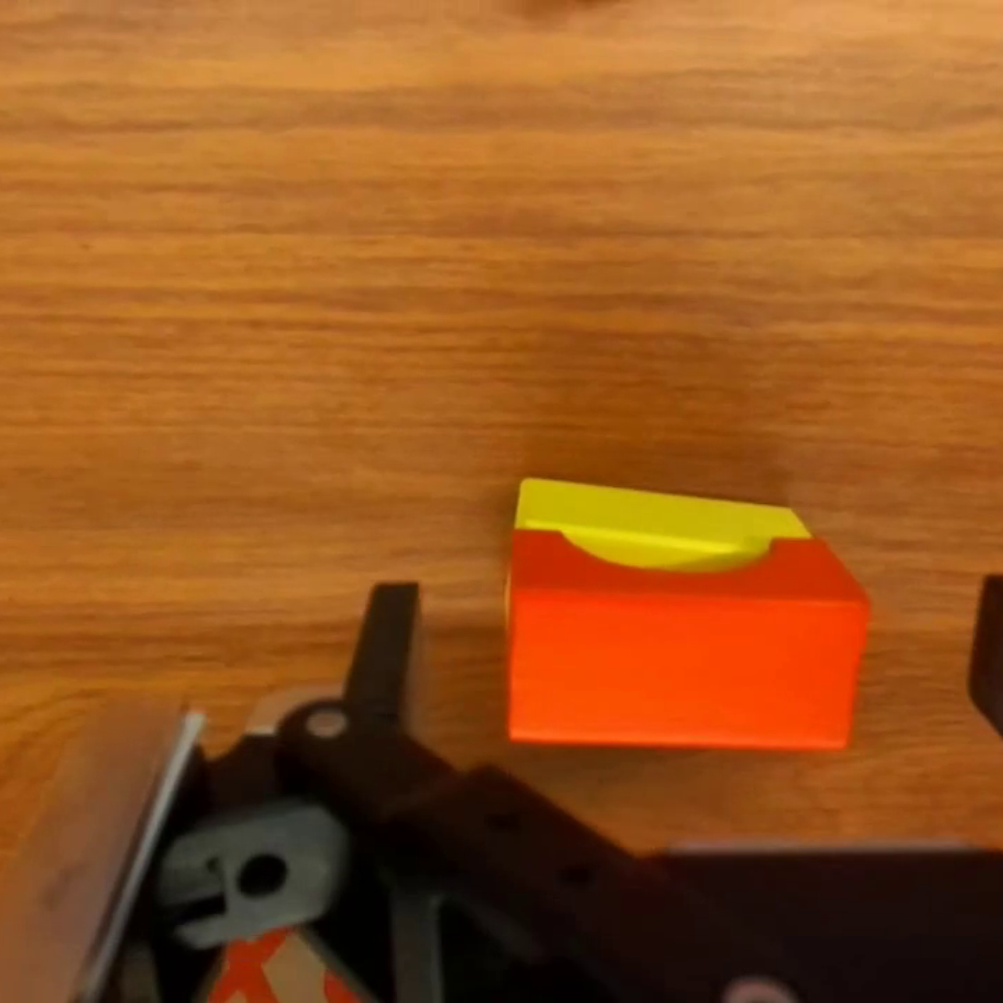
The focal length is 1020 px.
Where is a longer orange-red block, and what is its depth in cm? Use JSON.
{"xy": [663, 656], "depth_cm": 18.8}
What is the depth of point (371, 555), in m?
0.24
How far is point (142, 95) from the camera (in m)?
0.20
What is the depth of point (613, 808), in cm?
26.3
